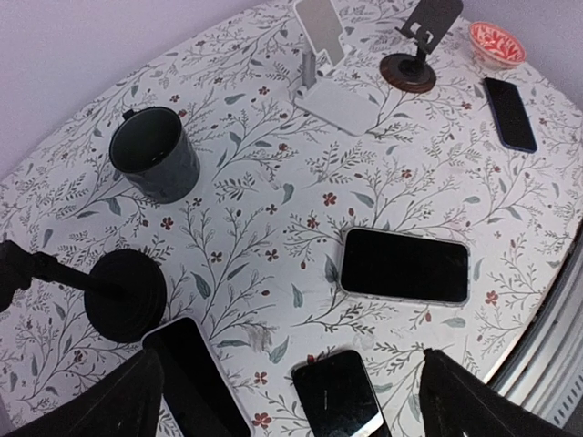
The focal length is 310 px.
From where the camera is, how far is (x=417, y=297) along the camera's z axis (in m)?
0.297

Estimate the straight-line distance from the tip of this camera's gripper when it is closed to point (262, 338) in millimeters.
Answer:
223

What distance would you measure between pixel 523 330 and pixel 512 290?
5.3cm

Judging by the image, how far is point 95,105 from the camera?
0.460 m

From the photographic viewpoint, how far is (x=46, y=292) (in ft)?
1.080

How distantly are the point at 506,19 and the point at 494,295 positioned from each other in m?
0.587

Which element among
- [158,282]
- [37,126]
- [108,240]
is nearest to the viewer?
[158,282]

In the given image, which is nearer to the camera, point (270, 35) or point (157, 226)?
point (157, 226)

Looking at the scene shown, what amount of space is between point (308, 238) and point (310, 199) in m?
0.047

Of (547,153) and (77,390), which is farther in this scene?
(547,153)

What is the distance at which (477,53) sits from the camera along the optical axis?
0.410 m

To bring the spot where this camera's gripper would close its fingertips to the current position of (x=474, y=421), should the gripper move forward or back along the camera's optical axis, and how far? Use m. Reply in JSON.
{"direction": "back", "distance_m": 0.038}

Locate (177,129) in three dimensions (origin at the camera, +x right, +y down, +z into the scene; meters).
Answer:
(-0.128, -0.097, 0.332)

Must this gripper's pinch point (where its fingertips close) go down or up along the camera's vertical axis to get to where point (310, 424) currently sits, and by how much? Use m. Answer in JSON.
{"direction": "down", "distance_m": 0.154}

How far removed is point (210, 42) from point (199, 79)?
0.106m

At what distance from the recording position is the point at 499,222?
13.08 inches

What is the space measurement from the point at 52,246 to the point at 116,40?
358 mm

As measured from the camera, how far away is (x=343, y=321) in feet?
0.996

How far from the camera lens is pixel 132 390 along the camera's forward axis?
73 millimetres

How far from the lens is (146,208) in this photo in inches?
14.53

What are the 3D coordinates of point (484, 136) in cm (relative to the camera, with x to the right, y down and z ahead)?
(28.6, -11.4, 38.4)

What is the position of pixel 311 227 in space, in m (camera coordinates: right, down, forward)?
(0.026, 0.014, 0.347)

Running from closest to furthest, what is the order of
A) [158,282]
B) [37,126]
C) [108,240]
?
1. [158,282]
2. [108,240]
3. [37,126]

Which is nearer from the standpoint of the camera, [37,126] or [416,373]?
[416,373]

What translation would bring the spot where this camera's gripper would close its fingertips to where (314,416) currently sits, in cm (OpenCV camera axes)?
(2.5, 14.6, 16.6)

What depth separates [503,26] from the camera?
48.2cm

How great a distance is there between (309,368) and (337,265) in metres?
0.112
